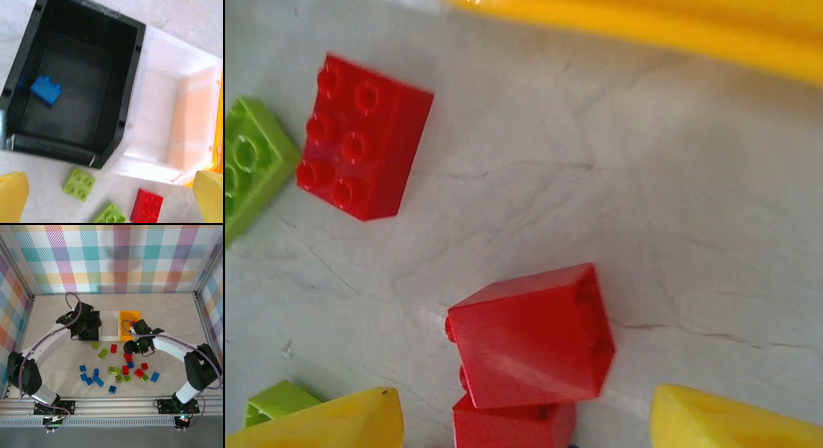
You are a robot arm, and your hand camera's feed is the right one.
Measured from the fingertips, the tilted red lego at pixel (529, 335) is 2.7 centimeters away.
